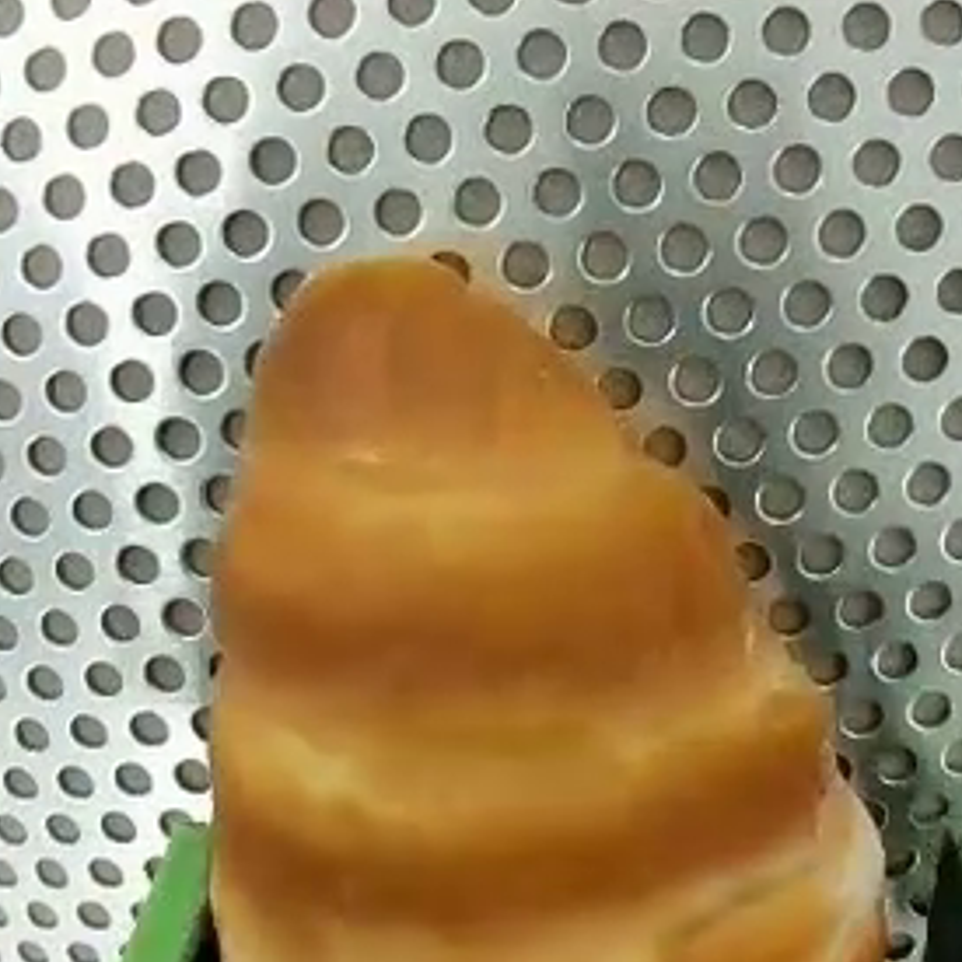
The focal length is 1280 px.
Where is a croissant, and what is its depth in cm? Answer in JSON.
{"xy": [547, 879], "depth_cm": 10.5}
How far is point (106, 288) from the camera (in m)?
0.129
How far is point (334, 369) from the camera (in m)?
0.108
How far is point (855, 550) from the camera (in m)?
0.139
